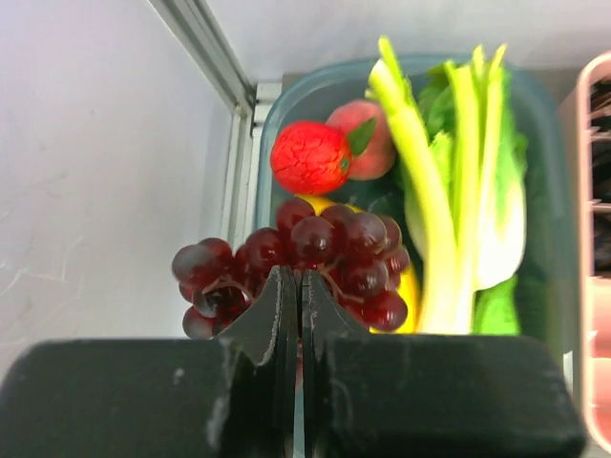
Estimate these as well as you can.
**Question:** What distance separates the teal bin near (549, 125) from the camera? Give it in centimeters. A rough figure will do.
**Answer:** 31 centimeters

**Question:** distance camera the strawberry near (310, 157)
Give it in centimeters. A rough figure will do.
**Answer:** 30 centimeters

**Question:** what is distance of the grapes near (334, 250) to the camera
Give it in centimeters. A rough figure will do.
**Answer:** 16 centimeters

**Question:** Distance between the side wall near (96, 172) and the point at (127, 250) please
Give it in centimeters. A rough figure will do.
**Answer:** 6 centimeters

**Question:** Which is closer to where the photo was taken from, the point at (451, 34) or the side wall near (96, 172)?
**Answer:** the side wall near (96, 172)

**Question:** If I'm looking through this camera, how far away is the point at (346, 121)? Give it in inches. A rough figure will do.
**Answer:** 13 inches

